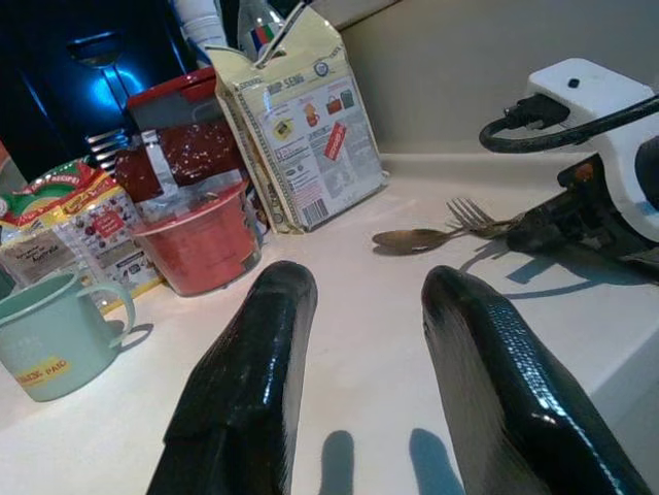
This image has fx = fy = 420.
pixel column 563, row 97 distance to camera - 0.21 metres
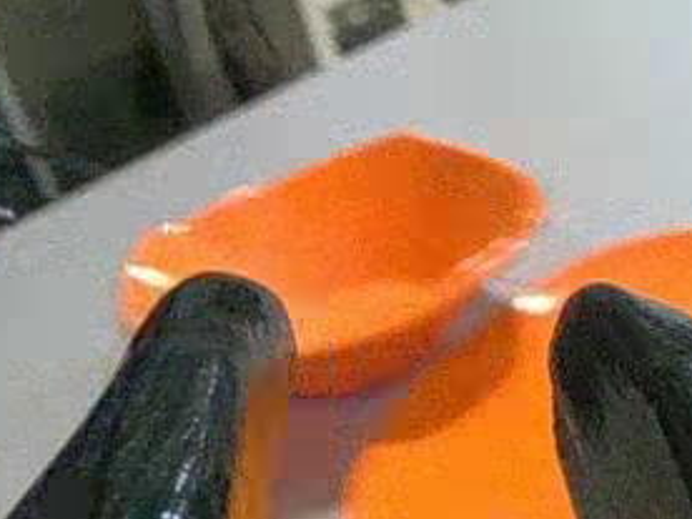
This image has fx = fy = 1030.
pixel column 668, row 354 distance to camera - 0.08 metres
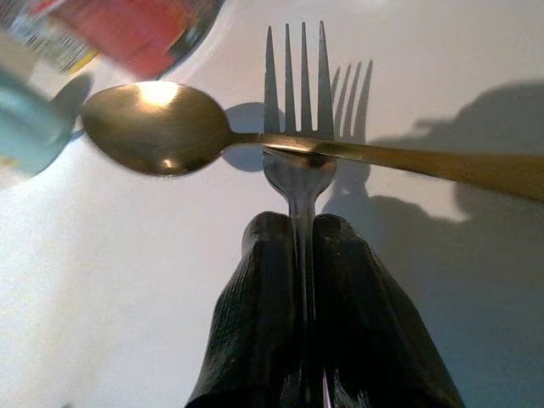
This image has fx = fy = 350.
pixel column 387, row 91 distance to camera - 0.15 metres
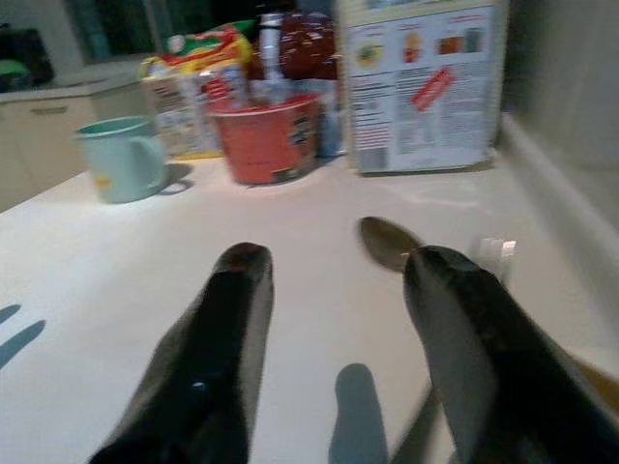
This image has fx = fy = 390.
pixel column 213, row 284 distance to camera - 0.08 metres
